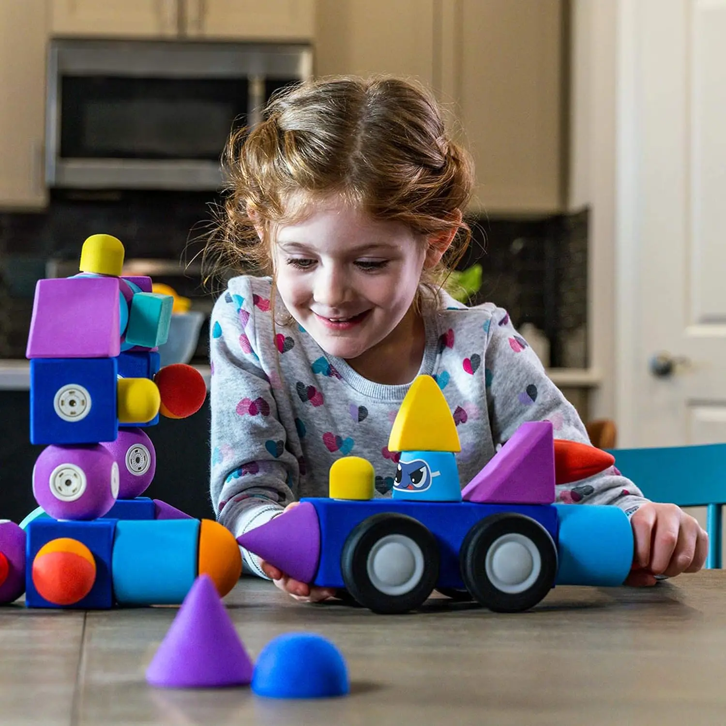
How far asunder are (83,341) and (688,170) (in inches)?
111

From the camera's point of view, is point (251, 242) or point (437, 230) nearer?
point (437, 230)

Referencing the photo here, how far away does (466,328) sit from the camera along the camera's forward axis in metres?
1.22

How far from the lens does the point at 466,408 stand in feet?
3.83

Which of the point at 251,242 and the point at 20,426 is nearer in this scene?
the point at 251,242

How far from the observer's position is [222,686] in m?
0.50

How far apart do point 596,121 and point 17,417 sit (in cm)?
211

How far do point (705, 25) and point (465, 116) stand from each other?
32.4 inches

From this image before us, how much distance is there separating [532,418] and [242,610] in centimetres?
50

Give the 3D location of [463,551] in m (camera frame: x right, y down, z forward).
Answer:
(0.07, 0.13, 0.73)

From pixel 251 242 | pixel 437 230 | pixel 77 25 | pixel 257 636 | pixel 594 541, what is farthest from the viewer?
pixel 77 25

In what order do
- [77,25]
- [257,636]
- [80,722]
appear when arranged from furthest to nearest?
[77,25] → [257,636] → [80,722]

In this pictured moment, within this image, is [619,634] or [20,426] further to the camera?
[20,426]

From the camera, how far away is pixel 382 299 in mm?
1036

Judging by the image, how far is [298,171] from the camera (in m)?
1.04

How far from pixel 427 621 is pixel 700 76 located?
9.45 feet

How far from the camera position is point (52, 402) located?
0.72 m

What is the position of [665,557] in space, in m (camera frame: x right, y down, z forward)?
(0.24, 0.15, 0.82)

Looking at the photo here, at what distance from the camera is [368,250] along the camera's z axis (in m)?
1.00

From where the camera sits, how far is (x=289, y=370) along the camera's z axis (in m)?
1.20

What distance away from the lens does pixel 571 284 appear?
3.65 metres

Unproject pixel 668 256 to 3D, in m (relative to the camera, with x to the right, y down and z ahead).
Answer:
(0.94, -0.33, 3.20)

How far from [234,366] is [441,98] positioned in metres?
2.54
